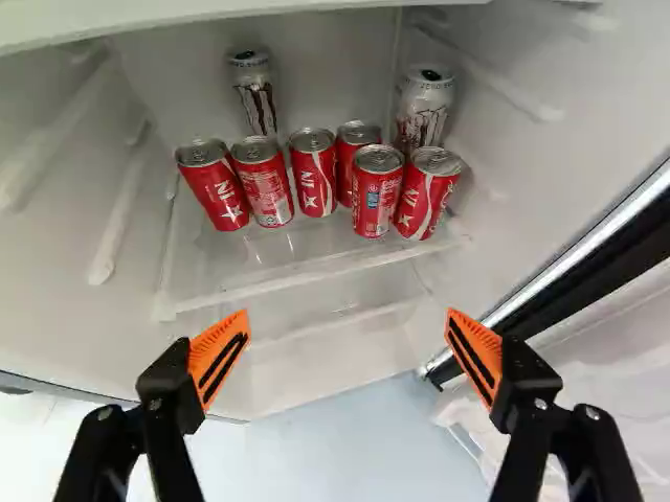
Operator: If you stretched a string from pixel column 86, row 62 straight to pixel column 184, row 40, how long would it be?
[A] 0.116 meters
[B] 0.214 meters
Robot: A
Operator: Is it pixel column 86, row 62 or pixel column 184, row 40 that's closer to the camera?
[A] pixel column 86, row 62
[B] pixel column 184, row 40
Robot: A
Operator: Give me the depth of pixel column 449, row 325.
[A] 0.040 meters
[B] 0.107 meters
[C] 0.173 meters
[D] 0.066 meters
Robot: C
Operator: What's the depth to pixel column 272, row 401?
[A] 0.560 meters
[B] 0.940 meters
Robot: A
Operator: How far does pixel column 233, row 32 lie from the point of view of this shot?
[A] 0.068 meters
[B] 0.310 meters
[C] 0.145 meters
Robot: B
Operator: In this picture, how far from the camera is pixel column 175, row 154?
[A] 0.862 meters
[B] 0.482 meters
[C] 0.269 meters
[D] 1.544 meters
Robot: C
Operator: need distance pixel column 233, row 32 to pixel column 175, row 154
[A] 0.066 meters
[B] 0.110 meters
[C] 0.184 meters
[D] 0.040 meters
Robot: C
